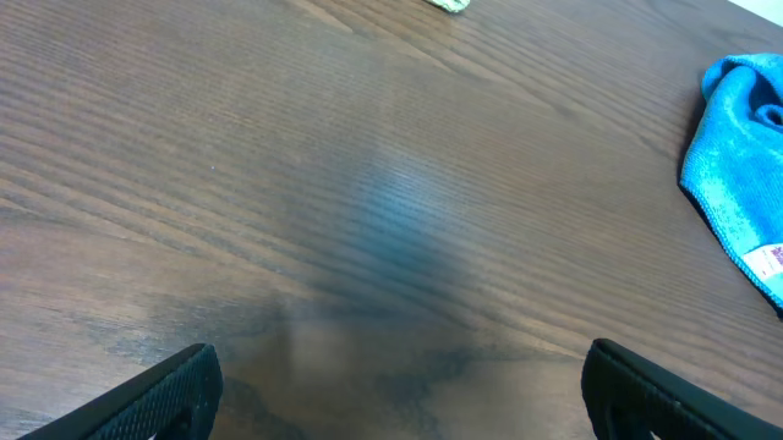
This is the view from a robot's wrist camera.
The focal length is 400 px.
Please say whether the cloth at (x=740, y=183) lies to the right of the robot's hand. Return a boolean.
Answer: true
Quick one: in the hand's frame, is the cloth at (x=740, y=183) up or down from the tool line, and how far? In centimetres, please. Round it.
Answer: 3 down
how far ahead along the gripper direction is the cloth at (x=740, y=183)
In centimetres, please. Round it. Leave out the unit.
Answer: 20
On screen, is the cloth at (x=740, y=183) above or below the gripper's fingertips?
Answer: above
